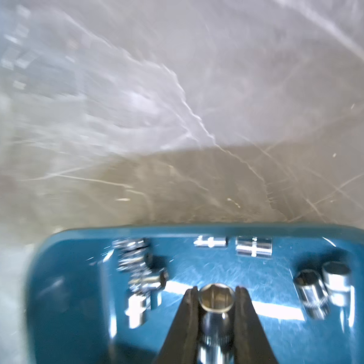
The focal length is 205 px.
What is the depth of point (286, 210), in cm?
16.4
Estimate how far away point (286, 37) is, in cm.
16.0
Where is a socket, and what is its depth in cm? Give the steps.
Location: (215, 326)
Edge pixels: (200, 323), (232, 323)
Apparent span = 232 - 200 = 32 px
Real span ~ 1.2 cm
Depth = focal length * real span / apparent span = 205 * 1.2 / 32 = 7.7 cm
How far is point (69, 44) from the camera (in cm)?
20.4
